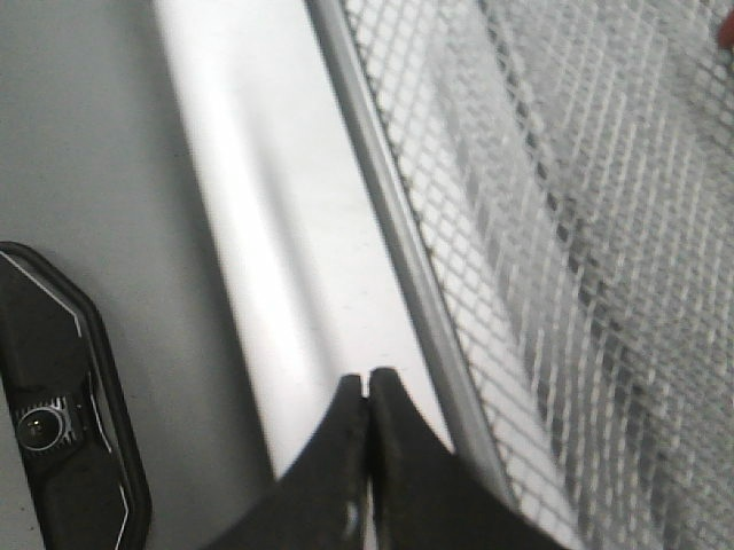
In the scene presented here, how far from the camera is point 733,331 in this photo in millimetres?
208

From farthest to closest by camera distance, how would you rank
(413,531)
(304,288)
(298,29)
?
(298,29) → (304,288) → (413,531)

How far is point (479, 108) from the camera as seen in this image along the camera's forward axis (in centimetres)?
21.5

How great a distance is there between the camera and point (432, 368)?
0.195 metres

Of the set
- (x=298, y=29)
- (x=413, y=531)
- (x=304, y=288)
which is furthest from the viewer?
(x=298, y=29)

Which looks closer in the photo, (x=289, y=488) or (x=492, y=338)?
(x=289, y=488)

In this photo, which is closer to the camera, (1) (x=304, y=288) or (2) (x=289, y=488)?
(2) (x=289, y=488)

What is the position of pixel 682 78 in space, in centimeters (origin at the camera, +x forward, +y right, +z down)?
(22.1, 12.4, -7.1)

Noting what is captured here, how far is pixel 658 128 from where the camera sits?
0.216m

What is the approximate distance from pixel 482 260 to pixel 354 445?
13.0 centimetres

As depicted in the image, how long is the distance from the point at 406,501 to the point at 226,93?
0.171 m

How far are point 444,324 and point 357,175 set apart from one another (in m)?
0.062

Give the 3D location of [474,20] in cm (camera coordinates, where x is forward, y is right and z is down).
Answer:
(22.2, 4.3, -9.4)

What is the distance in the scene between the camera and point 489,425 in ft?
0.636

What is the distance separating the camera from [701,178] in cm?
21.6

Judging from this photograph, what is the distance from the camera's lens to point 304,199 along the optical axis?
0.655 feet

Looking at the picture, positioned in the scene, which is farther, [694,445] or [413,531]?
[694,445]

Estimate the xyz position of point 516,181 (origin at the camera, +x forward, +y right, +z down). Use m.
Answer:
(0.210, 0.057, -0.030)

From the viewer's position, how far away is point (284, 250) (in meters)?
0.194

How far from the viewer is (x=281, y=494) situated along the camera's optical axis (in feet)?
0.237

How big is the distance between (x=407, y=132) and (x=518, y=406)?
0.347ft

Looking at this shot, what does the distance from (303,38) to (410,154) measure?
0.059 m

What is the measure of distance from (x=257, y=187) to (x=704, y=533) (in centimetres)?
19.7
